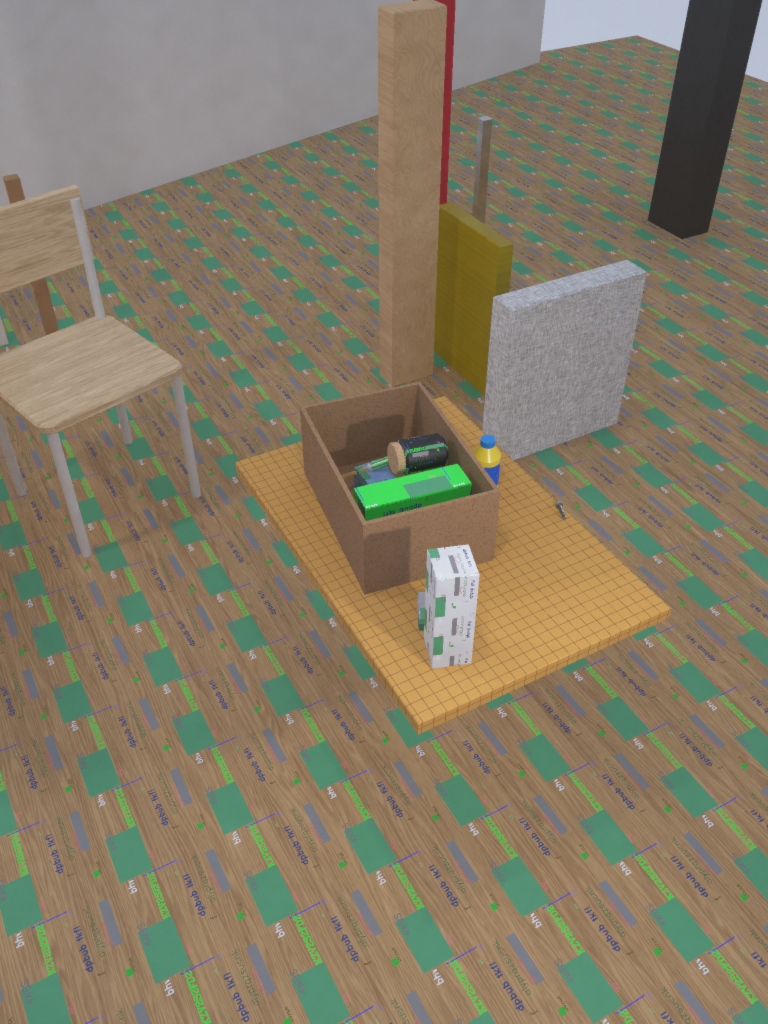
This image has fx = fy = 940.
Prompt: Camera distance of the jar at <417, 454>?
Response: 5.8 feet.

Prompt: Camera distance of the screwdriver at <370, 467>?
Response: 6.1 feet.

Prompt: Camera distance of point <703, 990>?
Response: 5.8 feet.

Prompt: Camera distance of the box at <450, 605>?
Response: 4.9 feet.

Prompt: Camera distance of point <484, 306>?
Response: 10.1 feet.

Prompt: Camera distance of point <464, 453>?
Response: 5.8 feet.

